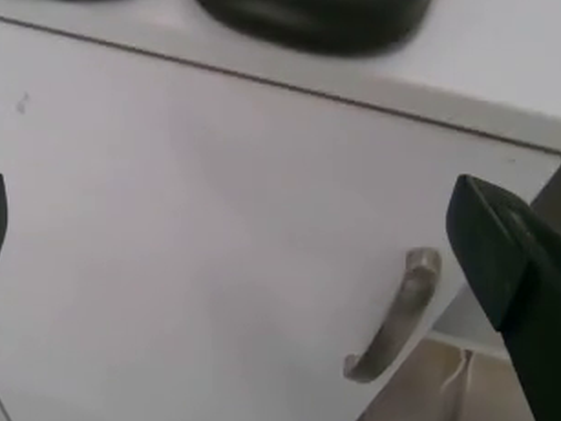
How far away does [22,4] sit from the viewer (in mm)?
168

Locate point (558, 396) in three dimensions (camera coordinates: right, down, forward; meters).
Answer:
(0.041, 0.028, 0.097)

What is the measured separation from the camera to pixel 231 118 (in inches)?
7.34

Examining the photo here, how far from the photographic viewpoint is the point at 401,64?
6.61 inches

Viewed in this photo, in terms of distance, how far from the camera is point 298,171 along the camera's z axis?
19.8 cm

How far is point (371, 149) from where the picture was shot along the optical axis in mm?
186

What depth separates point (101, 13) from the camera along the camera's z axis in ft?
0.544

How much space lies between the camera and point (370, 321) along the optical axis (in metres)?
0.255

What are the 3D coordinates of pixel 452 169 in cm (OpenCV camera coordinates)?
(4.9, -1.2, 18.6)

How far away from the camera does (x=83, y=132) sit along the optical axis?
20.3 cm

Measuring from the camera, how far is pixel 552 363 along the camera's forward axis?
0.323 ft

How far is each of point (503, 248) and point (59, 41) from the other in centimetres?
13.7

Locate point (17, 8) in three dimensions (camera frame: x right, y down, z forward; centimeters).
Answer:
(-7.8, -6.0, 16.9)

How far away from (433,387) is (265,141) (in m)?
0.438
